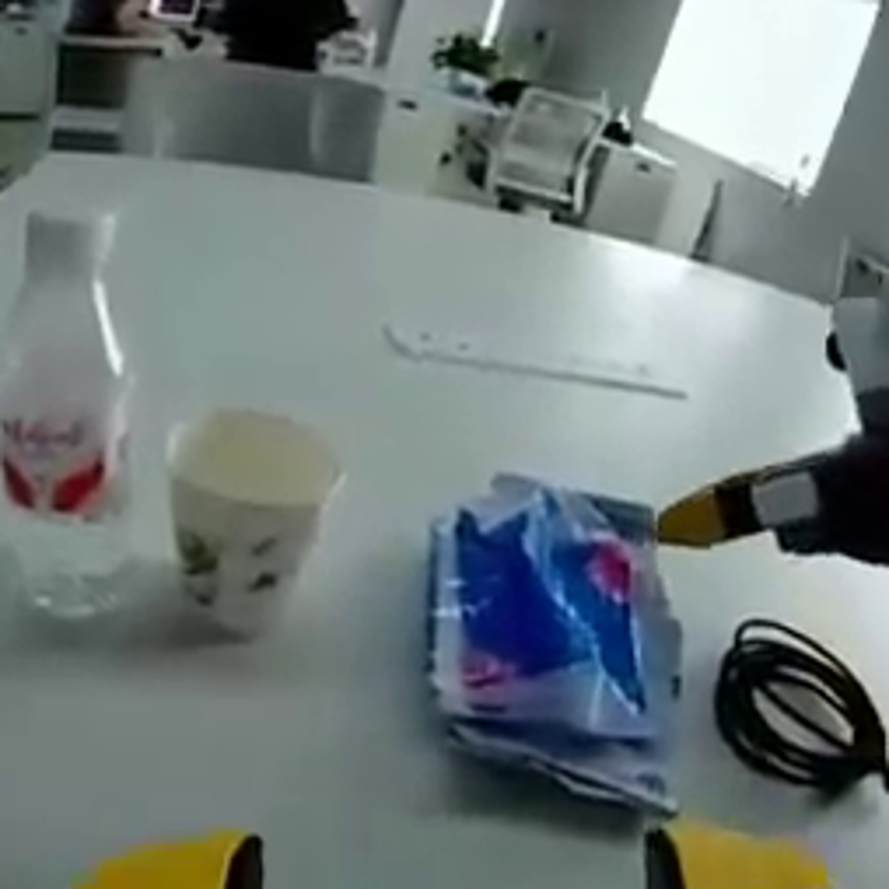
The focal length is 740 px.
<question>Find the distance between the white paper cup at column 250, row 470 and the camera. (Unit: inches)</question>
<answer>Roughly 12.2in</answer>
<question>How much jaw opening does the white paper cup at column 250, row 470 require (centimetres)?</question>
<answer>Roughly 5.8cm</answer>
